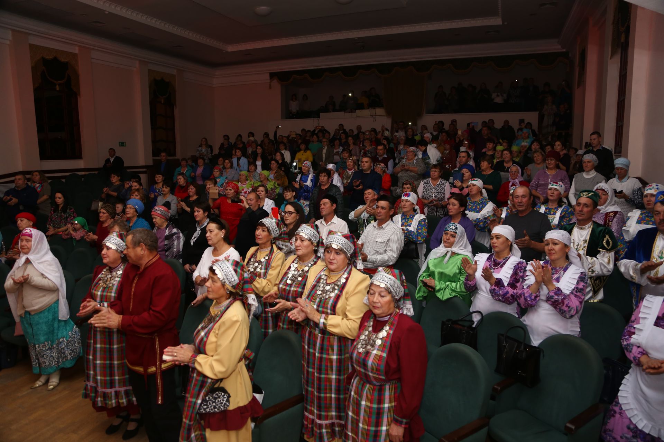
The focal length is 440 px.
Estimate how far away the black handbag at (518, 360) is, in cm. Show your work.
Endpoints: (520, 326), (520, 382)
True size ≈ 30.2 cm
Apparent size = 382 - 326 = 56 px
Distance = focal length * true size / apparent size = 440 * 30.2 / 56 = 237.3 cm
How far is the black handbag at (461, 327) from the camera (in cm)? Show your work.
Endpoints: (441, 322), (481, 322)
True size ≈ 24.4 cm
Apparent size = 481 - 441 = 40 px
Distance = focal length * true size / apparent size = 440 * 24.4 / 40 = 268.4 cm
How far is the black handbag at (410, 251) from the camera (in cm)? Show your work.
Endpoints: (399, 256), (419, 256)
True size ≈ 19.2 cm
Apparent size = 419 - 399 = 20 px
Distance = focal length * true size / apparent size = 440 * 19.2 / 20 = 422.4 cm
